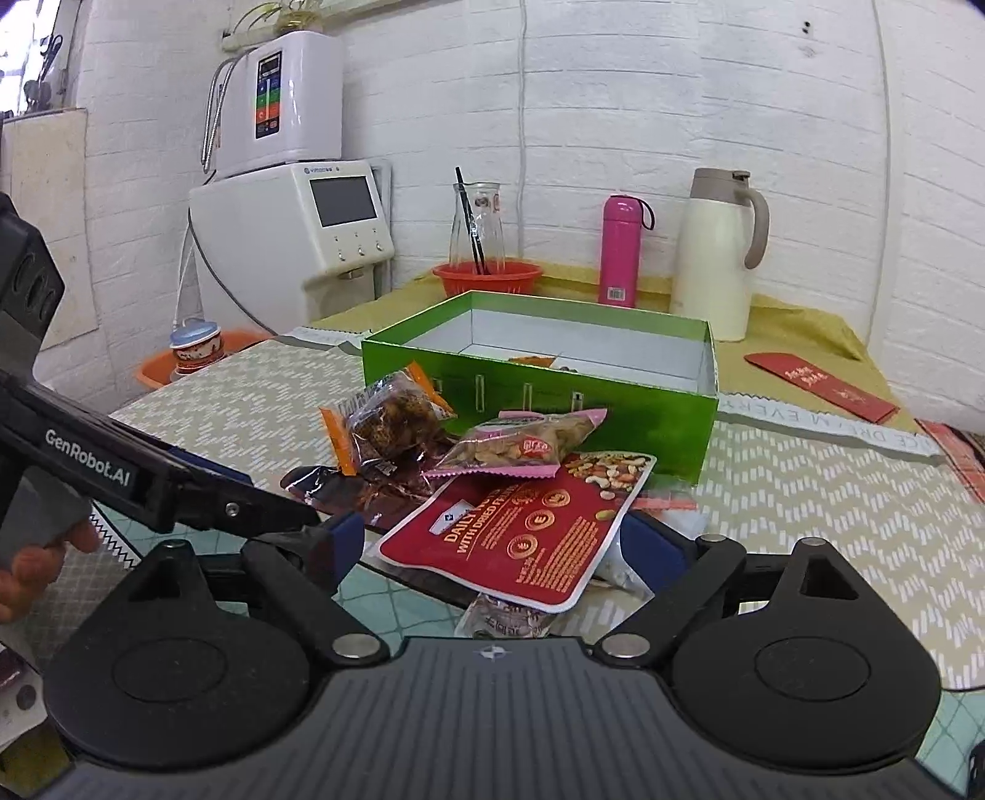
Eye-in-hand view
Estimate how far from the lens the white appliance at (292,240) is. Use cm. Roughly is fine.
75 cm.

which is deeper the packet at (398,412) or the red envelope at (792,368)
The red envelope.

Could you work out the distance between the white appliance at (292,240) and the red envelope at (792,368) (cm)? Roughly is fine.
83 cm.

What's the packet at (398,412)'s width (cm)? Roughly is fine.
5 cm.

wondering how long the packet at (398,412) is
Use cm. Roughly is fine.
8 cm.

